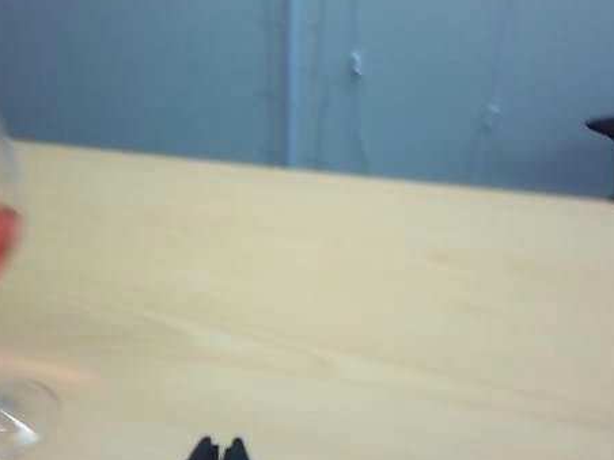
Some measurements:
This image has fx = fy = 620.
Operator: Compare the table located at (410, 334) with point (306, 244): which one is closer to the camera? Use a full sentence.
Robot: Of the table located at (410, 334) and point (306, 244), the camera is closer to the table located at (410, 334).
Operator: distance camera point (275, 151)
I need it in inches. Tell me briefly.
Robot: Point (275, 151) has a depth from the camera of 79.0 in.
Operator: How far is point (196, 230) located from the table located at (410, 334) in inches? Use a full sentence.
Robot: Taking depth into account, point (196, 230) and the table located at (410, 334) are 10.1 in apart.
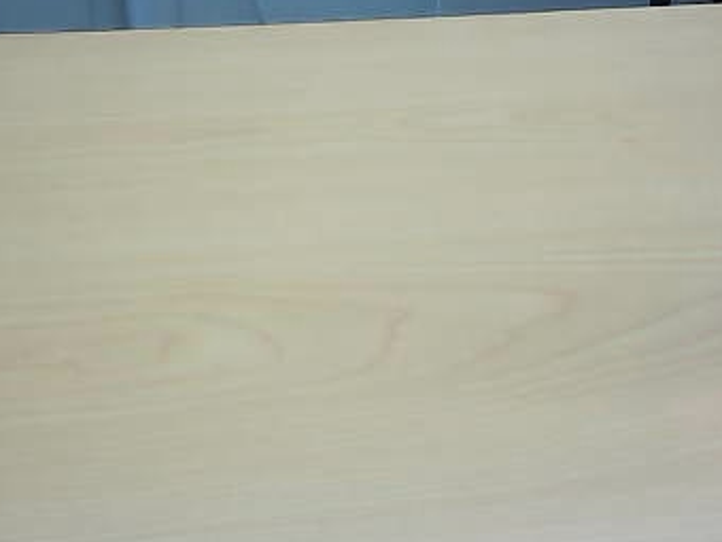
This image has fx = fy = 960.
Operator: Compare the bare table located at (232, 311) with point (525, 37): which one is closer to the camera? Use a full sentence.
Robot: Of the bare table located at (232, 311) and point (525, 37), the camera is closer to the bare table located at (232, 311).
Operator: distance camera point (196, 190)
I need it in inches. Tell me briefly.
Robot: Point (196, 190) has a depth from the camera of 18.9 in.
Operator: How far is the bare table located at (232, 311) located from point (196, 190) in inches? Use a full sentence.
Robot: Taking depth into account, the bare table located at (232, 311) and point (196, 190) are 4.3 in apart.
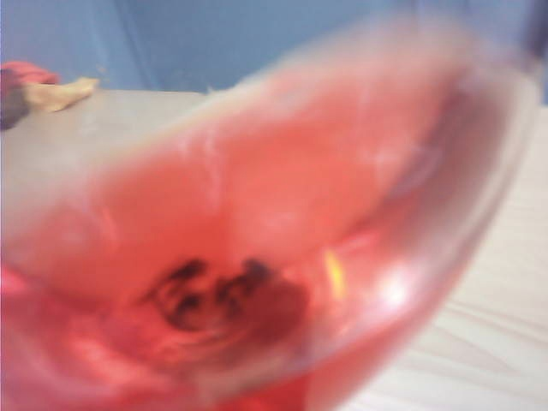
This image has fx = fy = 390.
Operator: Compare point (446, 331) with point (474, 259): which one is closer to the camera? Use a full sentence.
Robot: Of point (446, 331) and point (474, 259), the camera is closer to point (446, 331).
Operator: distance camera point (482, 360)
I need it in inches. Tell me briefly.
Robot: Point (482, 360) has a depth from the camera of 7.5 in.
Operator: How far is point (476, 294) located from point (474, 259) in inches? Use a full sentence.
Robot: Taking depth into account, point (476, 294) and point (474, 259) are 1.3 in apart.
